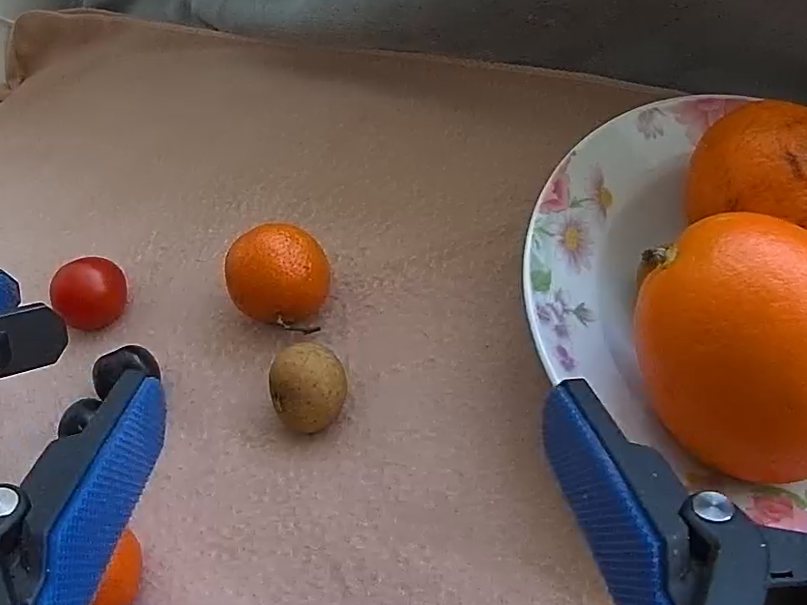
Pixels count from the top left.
To fit around the small brown round fruit located at 304,373, the fingers should spread 0.024m.
The photo places the small brown round fruit located at 304,373 at a depth of 0.174m.
The camera depth at the floral white plate located at 611,203 is 0.197m.
By my estimate, the red cherry tomato located at 90,290 is 0.223m from the camera.
